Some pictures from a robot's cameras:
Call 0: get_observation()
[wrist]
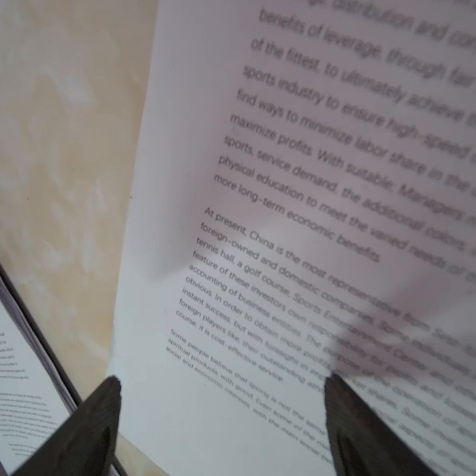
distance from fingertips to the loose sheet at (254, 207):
6.2 centimeters
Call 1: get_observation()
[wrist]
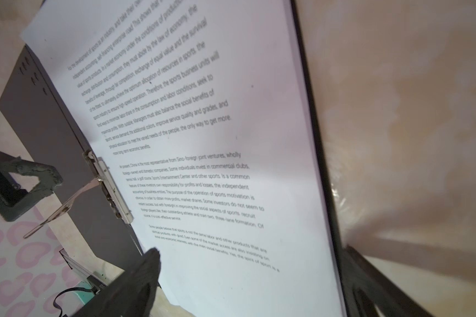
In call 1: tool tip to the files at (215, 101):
7.7 centimeters
